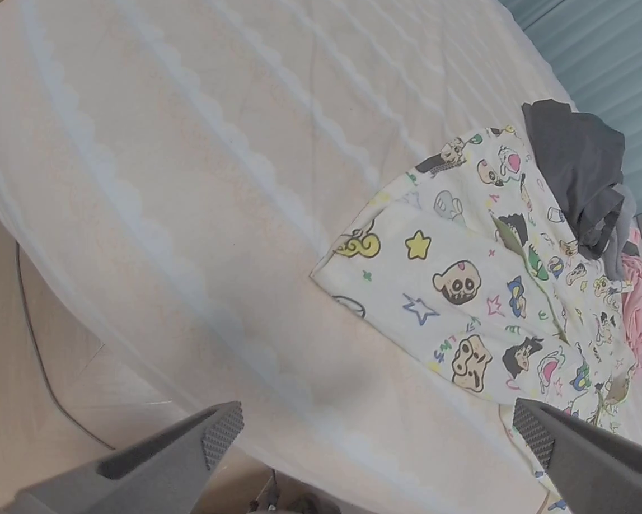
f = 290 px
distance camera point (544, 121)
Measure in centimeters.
39.9 cm
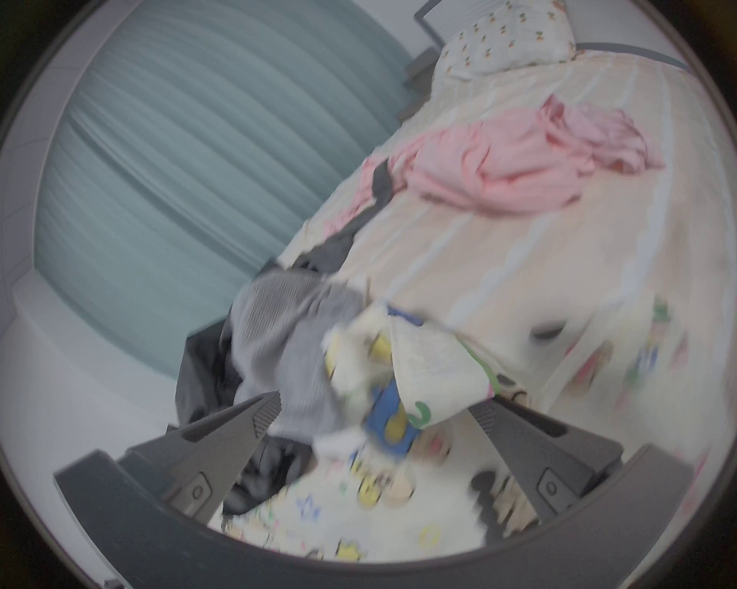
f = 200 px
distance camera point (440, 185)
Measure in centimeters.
17.8 cm
